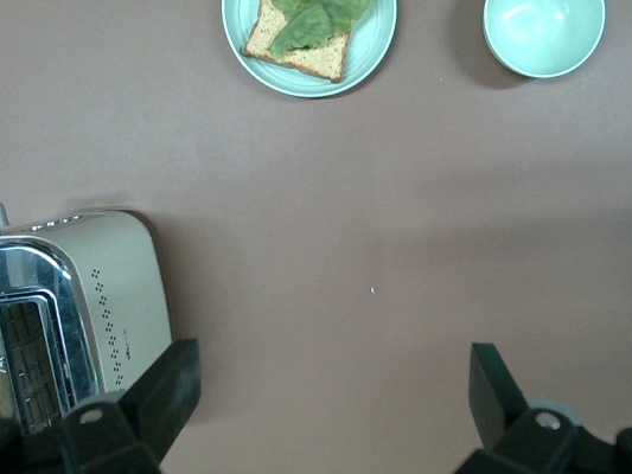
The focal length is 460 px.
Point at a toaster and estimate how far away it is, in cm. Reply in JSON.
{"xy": [74, 313], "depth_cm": 39.6}
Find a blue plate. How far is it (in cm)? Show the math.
Pixel: (372, 34)
Endpoints: (222, 7), (396, 7)
Span in the image = 396 - 222 = 174 px
Physical span ≈ 19.9 cm
Distance from the camera = focal length * physical span / span in the image = 460 * 19.9 / 174 = 52.6 cm
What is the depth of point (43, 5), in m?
0.529
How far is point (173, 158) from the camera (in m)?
0.553
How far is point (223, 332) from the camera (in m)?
0.578
